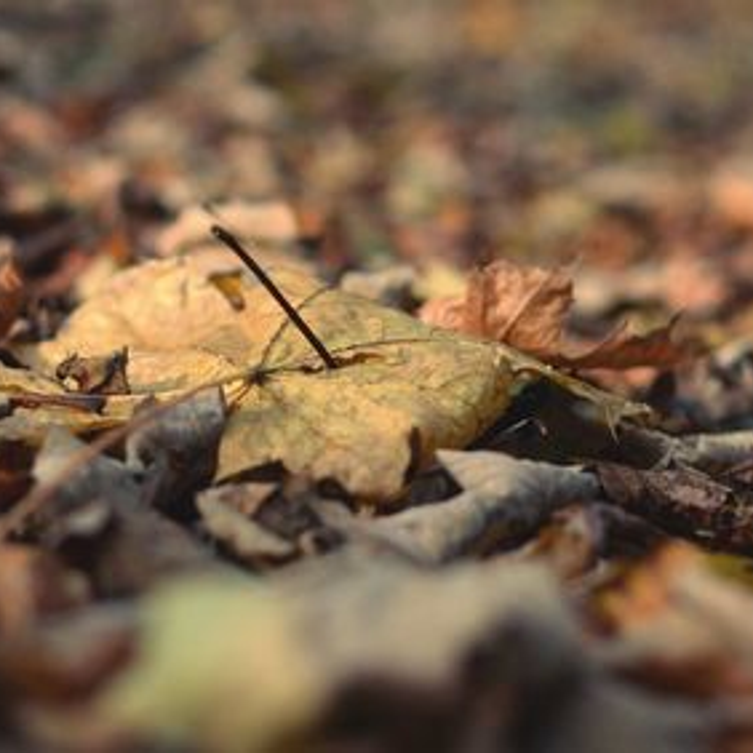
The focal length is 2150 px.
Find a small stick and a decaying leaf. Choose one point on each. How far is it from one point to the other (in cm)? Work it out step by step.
Small stick: at (276, 295), depth ≈ 58.0 cm
Decaying leaf: at (295, 391), depth ≈ 58.6 cm
Gap across the image ≈ 2.6 cm
Depth gap = 58.6 − 58.0 = 0.6 cm
Straight-line distance = √(gap across the image² + depth gap²) = √(2.6² + 0.6²) = 2.7 cm
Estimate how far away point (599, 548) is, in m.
0.54
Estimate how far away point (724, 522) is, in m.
0.59
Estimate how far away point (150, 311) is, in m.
0.67
